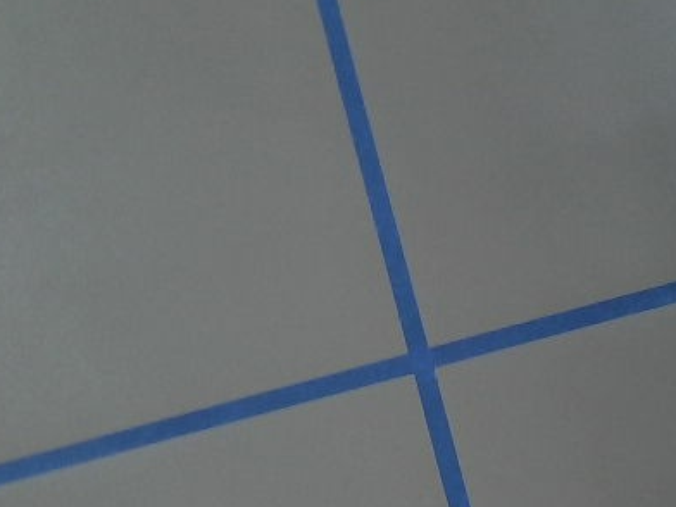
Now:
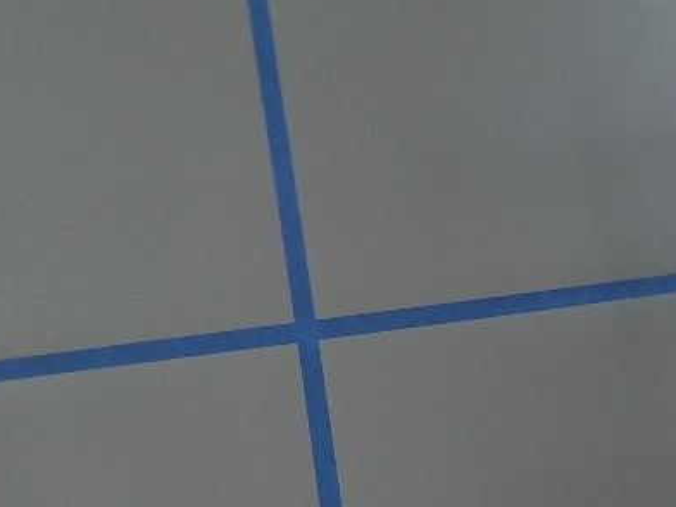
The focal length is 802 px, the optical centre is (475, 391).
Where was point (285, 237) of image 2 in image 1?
[389, 268]
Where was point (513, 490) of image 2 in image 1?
[649, 498]
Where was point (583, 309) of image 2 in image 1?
out of view
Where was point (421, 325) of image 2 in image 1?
[535, 339]
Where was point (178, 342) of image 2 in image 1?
[300, 387]
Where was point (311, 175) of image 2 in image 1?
[406, 200]
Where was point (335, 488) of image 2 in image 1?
out of view
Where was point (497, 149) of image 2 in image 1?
[593, 143]
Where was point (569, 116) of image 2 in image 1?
[666, 95]
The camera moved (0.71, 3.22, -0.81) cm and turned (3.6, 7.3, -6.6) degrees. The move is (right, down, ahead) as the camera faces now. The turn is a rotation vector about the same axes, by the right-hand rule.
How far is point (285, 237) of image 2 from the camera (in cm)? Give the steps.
Match in image 1: (389, 268)
Lens distortion: small
Corrected for the turn = (389, 268) rotated by (-3.6, -7.3, 6.6) degrees = (297, 302)
Shift in y = 302 - 237 = 65 px
Pixels from centre = 302 - 391 = -89 px
Depth = (focal length × move down - pixels from centre × move ahead) / shift = (802 × 3.22 - (-89) × (-0.81)) / 65 = (2582.44 - 72.09) / 65 = 2510.35 / 65 = 38.6 cm
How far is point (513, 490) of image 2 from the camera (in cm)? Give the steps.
Match in image 1: (649, 498)
Lens distortion: small
Corrected for the turn = (649, 498) rotated by (-3.6, -7.3, 6.6) degrees = (530, 561)
Shift in y = 561 - 490 = 71 px
Pixels from centre = 561 - 391 = 170 px
Depth = (focal length × move down - pixels from centre × move ahead) / shift = (802 × 3.22 - 170 × (-0.81)) / 71 = (2582.44 - (-137.7)) / 71 = 2720.14 / 71 = 38.3 cm
